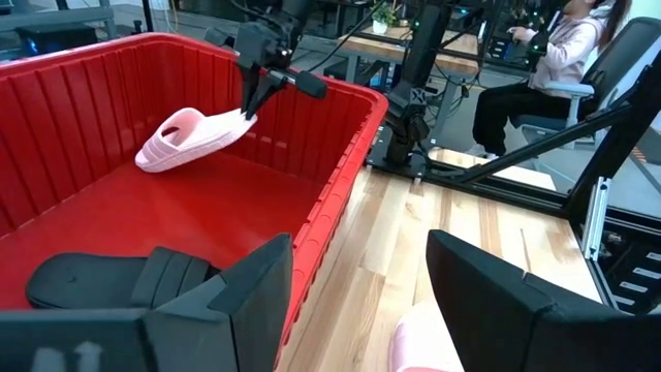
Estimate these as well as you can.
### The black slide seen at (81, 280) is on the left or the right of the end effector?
I'd say left.

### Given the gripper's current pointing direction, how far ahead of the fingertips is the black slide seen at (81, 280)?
Looks like 22.2 cm.

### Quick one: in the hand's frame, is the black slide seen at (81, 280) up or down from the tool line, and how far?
Go 17.1 cm down.

